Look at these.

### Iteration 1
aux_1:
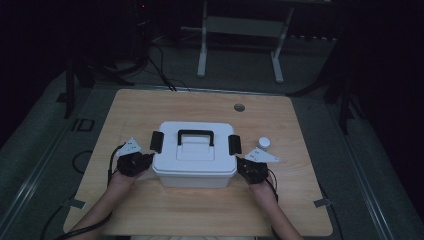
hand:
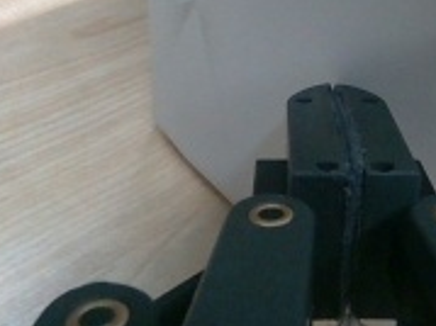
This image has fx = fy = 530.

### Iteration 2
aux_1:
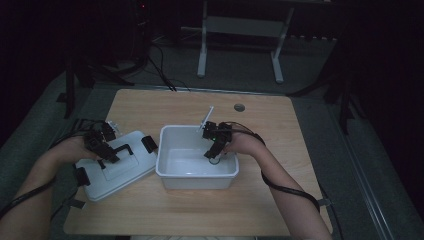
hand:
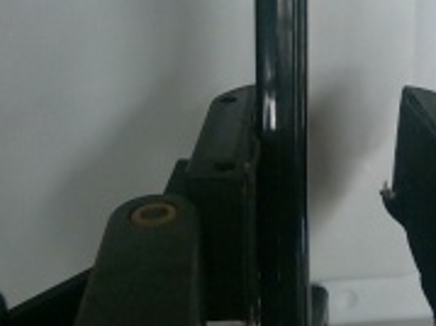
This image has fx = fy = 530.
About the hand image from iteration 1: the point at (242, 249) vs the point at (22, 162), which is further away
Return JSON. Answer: {"answer": "point at (22, 162)"}
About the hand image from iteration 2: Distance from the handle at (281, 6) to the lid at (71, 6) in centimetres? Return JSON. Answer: {"answer_cm": 8.4}
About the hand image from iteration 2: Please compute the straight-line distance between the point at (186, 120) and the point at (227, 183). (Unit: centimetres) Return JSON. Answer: {"answer_cm": 7.8}
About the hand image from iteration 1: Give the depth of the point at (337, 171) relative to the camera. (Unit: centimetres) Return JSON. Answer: {"answer_cm": 7.8}
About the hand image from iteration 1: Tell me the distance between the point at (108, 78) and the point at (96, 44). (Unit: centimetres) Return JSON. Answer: {"answer_cm": 2.0}
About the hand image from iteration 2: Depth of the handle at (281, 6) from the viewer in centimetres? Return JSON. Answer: {"answer_cm": 7.9}
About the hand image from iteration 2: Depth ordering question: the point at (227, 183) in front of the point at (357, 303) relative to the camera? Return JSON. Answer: {"answer": true}
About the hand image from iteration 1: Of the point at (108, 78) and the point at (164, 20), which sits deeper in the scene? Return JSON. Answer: {"answer": "point at (108, 78)"}
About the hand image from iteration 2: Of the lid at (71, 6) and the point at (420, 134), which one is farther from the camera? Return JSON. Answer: {"answer": "lid at (71, 6)"}
